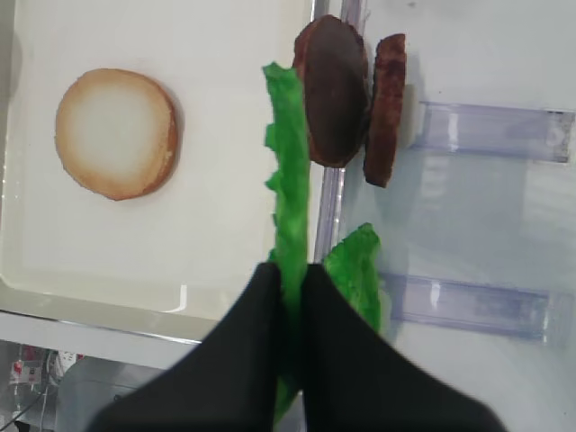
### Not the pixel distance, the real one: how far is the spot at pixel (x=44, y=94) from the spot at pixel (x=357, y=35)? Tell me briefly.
Roughly 253 mm in a straight line.

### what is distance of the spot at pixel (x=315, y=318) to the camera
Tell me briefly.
Depth: 88 mm.

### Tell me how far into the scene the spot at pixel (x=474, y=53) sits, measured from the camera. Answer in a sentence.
It's roughly 303 mm from the lens.

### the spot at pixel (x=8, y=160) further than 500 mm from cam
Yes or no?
no

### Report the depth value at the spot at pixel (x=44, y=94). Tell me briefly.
357 mm from the camera.

